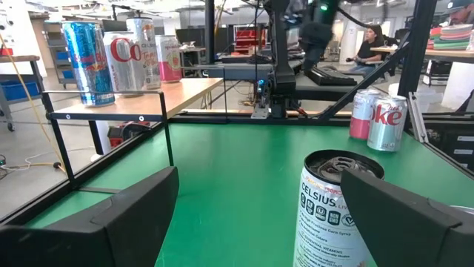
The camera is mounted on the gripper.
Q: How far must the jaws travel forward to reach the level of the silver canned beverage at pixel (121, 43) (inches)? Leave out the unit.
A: 14.5
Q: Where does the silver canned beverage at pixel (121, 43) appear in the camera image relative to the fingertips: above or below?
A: above
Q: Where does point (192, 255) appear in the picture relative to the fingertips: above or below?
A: below
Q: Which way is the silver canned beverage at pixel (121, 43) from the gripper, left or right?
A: left
